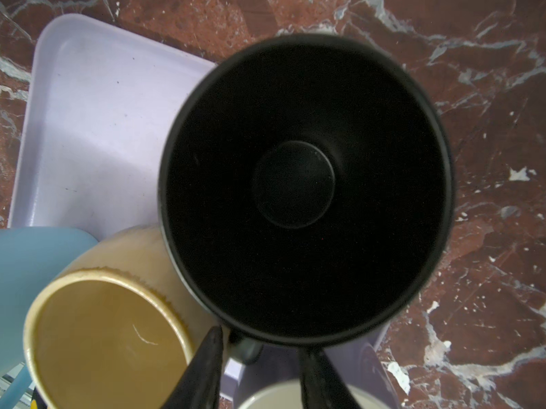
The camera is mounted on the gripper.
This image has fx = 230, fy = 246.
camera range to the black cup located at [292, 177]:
6.4 inches
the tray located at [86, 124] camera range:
7.0 inches
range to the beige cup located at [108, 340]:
5.2 inches
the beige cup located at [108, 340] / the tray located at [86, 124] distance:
6.0 inches
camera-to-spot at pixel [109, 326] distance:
5.3 inches
